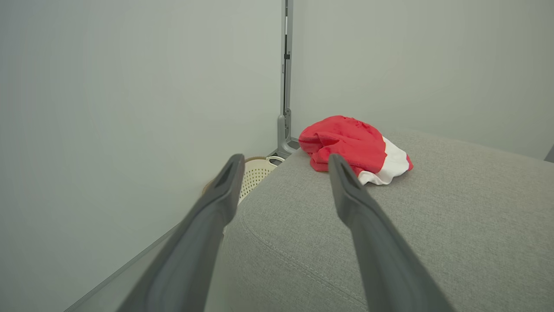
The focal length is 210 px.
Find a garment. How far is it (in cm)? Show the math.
Pixel: (348, 145)
Edge pixels: (300, 135), (413, 166)
Span in pixels = √((413 - 300)² + (166 - 135)²) = 117 px
Real span ≈ 20.2 cm
Distance from the camera = focal length · real span / span in pixels = 210 · 20.2 / 117 = 36.3 cm
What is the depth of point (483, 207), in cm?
28.5
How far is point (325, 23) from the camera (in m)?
0.81
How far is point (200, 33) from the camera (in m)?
0.52
